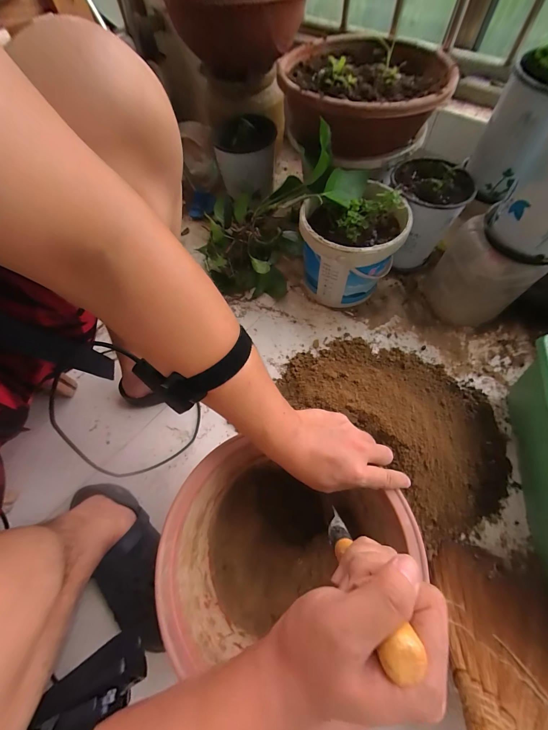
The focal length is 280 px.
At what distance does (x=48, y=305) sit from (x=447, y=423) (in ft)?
1.88

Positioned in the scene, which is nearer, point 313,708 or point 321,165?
point 313,708

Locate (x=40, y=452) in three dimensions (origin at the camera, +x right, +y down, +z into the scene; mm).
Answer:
(-495, 187, 598)

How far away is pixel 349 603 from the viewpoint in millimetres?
152

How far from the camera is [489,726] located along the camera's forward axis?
26.6cm

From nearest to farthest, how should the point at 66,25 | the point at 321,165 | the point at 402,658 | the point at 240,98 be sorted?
1. the point at 402,658
2. the point at 66,25
3. the point at 321,165
4. the point at 240,98

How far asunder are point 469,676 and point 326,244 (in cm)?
59.3

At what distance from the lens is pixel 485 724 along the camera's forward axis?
0.27 m

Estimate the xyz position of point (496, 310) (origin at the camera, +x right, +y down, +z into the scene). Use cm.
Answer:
(45.4, -11.2, 57.5)

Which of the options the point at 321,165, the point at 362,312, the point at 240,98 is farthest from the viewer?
the point at 240,98

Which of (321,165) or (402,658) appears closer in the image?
(402,658)

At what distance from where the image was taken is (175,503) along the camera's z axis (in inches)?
12.60

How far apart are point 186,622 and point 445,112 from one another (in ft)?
3.26

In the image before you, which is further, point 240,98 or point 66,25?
point 240,98

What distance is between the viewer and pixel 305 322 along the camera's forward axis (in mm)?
642

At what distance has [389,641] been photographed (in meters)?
0.14

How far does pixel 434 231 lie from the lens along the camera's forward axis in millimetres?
590

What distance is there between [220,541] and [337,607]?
0.31 metres

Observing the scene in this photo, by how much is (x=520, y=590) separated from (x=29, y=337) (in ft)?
2.34

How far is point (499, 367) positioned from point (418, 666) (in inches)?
23.60

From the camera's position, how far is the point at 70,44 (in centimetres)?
21.2

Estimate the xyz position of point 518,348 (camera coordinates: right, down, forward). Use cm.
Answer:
(51.2, -3.4, 58.9)

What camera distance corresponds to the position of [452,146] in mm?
719
